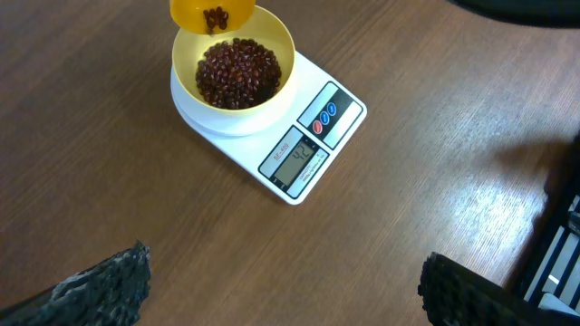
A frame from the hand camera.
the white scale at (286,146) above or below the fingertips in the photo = above
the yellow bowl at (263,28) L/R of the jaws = left
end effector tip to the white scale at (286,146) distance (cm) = 25
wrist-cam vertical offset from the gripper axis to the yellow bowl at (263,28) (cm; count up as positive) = +6
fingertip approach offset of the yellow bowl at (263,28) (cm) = 28
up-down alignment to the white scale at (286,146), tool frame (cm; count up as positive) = -6
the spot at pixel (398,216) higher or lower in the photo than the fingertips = higher
